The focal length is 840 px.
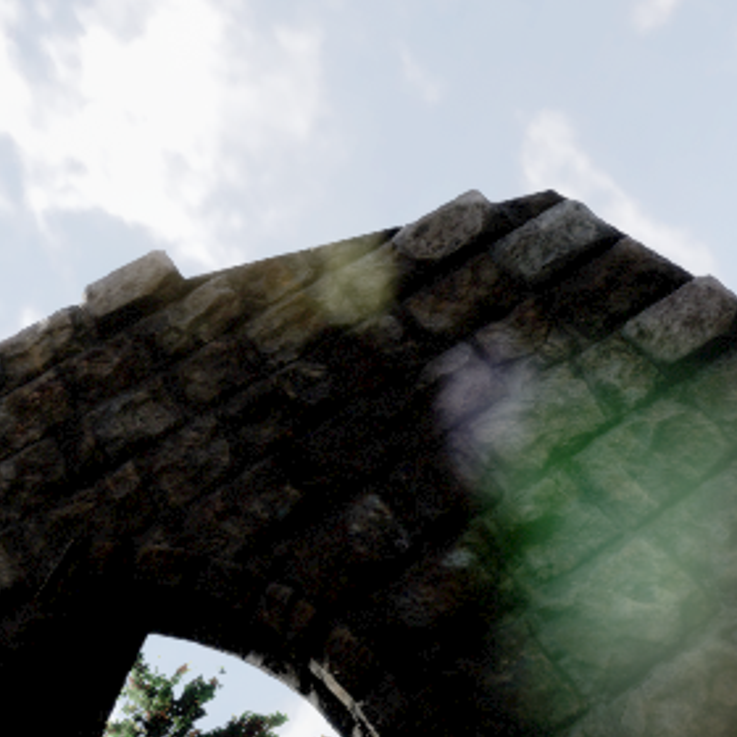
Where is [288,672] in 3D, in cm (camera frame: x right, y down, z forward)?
(-36, 139, 396)

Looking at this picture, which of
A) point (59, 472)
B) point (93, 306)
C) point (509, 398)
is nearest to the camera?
point (509, 398)

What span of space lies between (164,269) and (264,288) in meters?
0.71

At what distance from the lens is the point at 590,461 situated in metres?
3.90

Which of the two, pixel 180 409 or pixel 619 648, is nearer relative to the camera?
pixel 619 648

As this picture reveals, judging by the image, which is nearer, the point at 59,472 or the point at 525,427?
the point at 525,427

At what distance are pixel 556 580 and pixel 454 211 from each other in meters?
2.39

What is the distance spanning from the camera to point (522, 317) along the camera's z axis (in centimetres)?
452

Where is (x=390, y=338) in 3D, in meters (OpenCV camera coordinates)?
(0.13, -0.17, 4.67)

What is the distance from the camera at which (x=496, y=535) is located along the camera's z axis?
381cm

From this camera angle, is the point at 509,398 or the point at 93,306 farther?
the point at 93,306

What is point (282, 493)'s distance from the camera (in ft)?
13.9

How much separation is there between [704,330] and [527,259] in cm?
106

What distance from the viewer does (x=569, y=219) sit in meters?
4.79

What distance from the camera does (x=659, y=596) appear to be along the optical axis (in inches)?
136

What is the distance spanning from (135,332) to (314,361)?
49.0 inches

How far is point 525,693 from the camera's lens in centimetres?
338

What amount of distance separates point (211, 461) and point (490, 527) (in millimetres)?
1532

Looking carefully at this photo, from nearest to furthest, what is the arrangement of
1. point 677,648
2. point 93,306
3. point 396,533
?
1. point 677,648
2. point 396,533
3. point 93,306

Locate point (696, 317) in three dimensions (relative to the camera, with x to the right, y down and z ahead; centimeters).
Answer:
(166, -26, 417)

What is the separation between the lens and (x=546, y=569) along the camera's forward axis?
3657 millimetres

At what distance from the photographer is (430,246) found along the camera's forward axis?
16.3 feet

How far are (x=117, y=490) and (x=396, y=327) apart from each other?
5.63 ft
